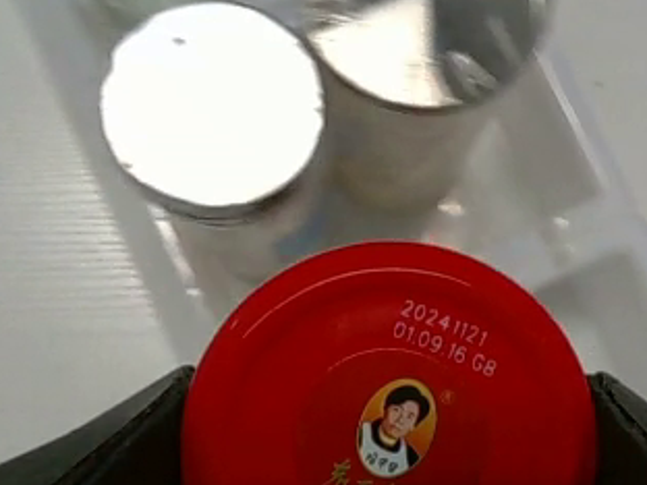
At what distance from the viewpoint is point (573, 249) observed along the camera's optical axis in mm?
282

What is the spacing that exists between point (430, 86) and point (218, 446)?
123 mm

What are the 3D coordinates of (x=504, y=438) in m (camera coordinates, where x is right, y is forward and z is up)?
(0.028, 0.119, -0.030)

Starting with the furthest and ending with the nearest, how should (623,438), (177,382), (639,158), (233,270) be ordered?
(639,158) → (233,270) → (177,382) → (623,438)

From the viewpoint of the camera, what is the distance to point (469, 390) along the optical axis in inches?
4.76

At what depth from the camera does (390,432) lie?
12.1 centimetres

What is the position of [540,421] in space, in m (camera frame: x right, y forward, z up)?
(0.033, 0.120, -0.027)

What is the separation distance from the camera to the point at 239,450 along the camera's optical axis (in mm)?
124

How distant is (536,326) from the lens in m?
0.124

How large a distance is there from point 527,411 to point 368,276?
0.032m

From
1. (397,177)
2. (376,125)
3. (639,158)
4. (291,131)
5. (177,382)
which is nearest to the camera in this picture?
(177,382)

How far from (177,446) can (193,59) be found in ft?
0.388

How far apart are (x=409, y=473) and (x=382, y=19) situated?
134mm

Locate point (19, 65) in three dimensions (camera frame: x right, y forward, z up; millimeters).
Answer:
(-131, 378, 76)

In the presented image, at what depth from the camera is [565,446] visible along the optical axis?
0.391ft

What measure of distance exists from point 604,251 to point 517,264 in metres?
0.033

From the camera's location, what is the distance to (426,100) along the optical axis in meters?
0.214

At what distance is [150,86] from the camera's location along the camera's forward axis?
21.7 cm

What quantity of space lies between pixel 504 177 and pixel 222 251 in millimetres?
142

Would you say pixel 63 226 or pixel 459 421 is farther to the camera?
pixel 63 226

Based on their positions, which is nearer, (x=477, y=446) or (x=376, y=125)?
(x=477, y=446)

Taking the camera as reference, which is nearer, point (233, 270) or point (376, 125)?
point (376, 125)

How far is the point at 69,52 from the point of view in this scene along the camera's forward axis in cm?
37.5
